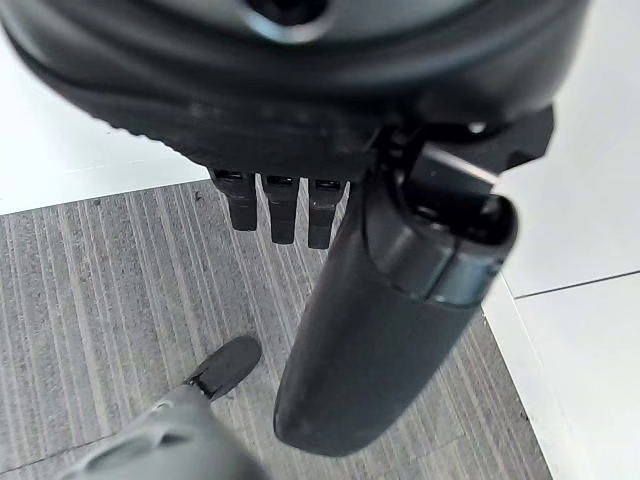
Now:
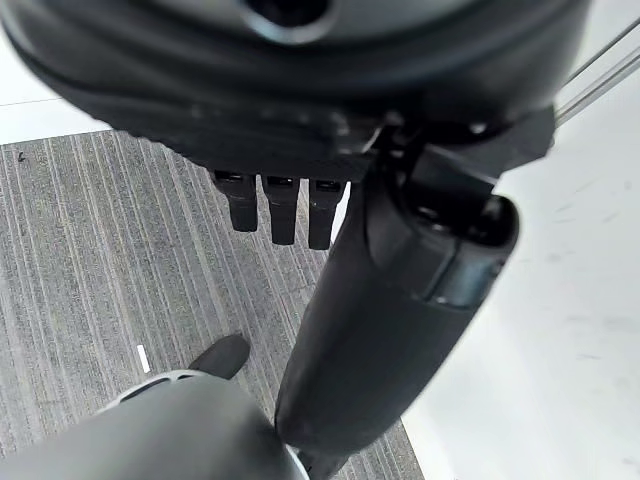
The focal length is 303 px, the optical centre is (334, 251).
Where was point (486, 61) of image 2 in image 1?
on the gripper
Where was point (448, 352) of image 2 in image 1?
on the gripper
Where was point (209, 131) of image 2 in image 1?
on the gripper
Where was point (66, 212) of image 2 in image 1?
[238, 248]
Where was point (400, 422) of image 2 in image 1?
[545, 465]
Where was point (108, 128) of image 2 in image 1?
hidden
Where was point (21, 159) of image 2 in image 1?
[196, 197]
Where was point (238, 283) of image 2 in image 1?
hidden
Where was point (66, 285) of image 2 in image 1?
[243, 317]
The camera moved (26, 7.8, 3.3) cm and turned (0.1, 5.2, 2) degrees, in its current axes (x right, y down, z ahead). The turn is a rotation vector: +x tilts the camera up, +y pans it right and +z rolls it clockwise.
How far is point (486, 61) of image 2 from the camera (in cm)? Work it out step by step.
Match in image 1: it moves with the camera, so can't triangulate
Estimated depth ~ 4.1 cm
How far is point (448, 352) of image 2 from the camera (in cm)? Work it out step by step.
Match in image 1: it moves with the camera, so can't triangulate
Estimated depth ~ 7.0 cm
